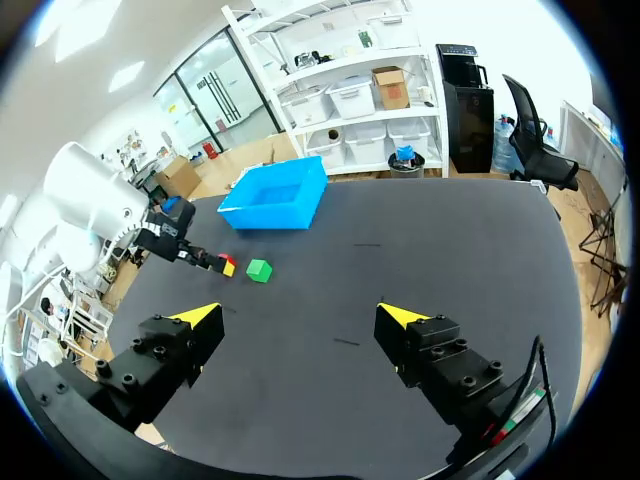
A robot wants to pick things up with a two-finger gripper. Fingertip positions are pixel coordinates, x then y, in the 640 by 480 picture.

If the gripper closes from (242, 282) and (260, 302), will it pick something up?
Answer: No

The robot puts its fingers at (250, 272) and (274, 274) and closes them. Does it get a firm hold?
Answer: Yes

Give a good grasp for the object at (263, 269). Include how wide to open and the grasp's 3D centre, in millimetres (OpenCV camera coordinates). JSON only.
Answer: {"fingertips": [[244, 277], [280, 269]], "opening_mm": 78, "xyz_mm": [-84, 73, 375]}

